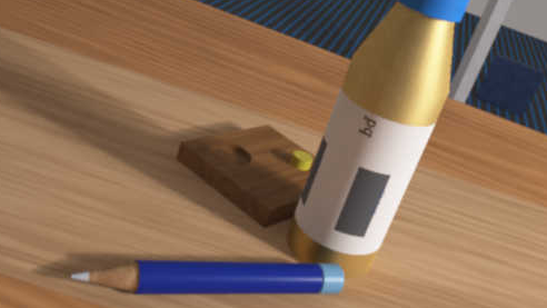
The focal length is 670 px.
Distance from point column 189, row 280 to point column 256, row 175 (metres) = 0.103
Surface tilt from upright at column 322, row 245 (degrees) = 1
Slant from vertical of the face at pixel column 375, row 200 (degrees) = 0
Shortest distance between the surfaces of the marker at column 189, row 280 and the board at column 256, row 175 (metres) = 0.040
